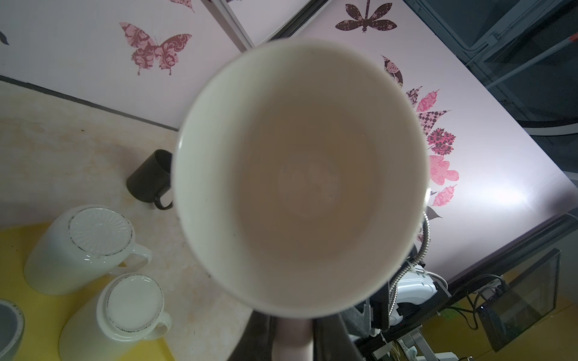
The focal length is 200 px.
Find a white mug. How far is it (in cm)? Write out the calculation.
Location: (87, 242)
Opposite edges: (69, 209), (93, 279)
Apparent span = √((93 - 69)² + (279 - 209)²) = 74 px
Actual span ≈ 9.2 cm
Depth = focal length · actual span / apparent span = 200 · 9.2 / 74 = 24.9 cm
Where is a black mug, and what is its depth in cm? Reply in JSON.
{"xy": [149, 181], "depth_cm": 45.6}
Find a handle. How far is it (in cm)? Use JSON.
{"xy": [141, 251], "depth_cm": 32.0}
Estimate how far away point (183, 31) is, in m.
0.586
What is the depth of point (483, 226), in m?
0.650
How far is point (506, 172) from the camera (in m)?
0.641
